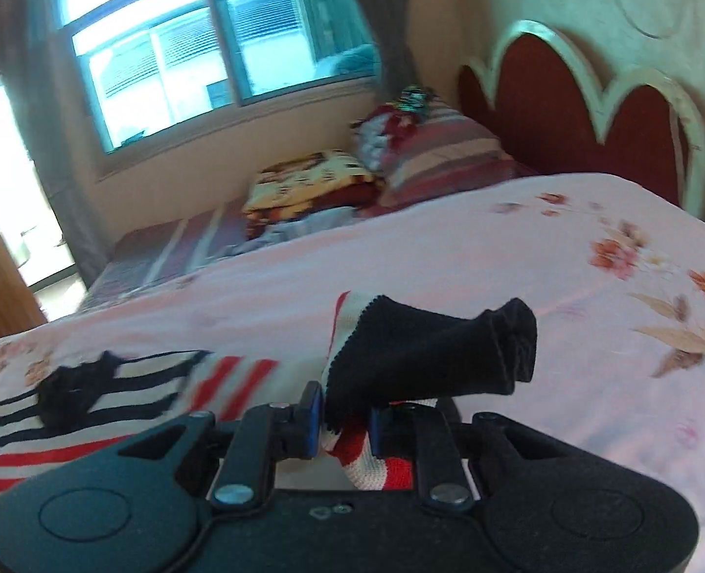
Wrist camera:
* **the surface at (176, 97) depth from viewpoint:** 167.7 centimetres
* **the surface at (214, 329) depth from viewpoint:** 38.3 centimetres
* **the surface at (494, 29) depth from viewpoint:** 126.1 centimetres
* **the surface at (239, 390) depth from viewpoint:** 29.1 centimetres
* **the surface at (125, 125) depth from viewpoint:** 166.1 centimetres
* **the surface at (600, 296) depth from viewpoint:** 29.0 centimetres
